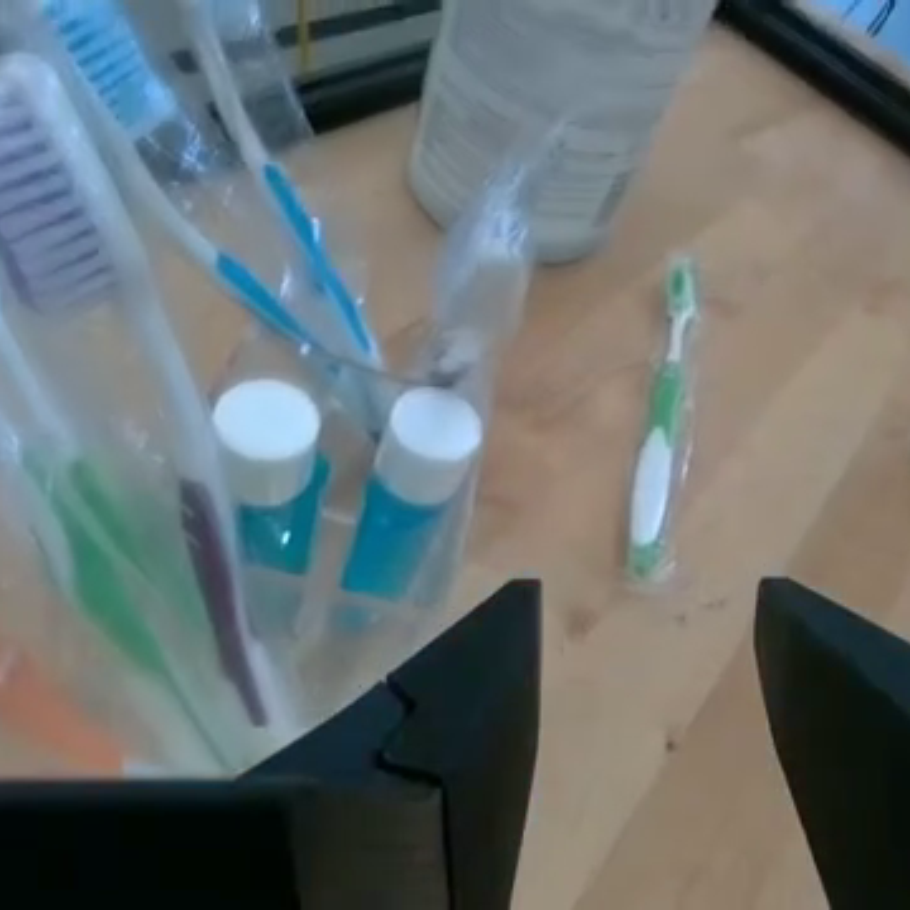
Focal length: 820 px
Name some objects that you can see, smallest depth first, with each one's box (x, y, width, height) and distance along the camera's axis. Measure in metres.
- blue toothbrush: [40, 0, 281, 346]; 0.146 m
- small blue toothpaste tube: [212, 379, 117, 258]; 0.182 m
- small blue toothpaste tube: [341, 387, 142, 215]; 0.196 m
- blue toothbrush: [179, 0, 203, 367]; 0.218 m
- white plastic container: [410, 0, 305, 263]; 0.325 m
- green and white toothbrush: [627, 255, 73, 326]; 0.335 m

